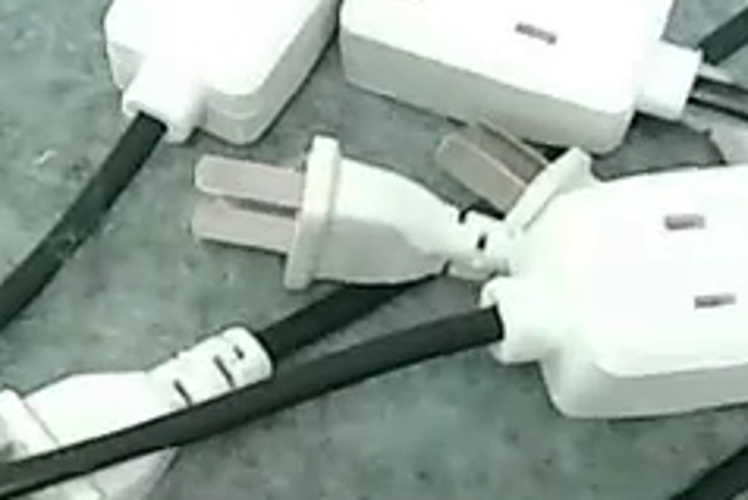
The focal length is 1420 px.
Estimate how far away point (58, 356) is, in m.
0.209
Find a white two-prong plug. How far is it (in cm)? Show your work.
Pixel: (341, 221)
Edges: (192, 218), (449, 204)
Apparent span = √((449 − 192)² + (218 − 204)²) = 257 px
Actual span ≈ 3.8 cm
Distance = focal length × actual span ÷ apparent span = 1420 × 3.8 ÷ 257 = 21.0 cm
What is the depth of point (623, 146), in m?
0.246
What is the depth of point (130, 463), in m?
0.189
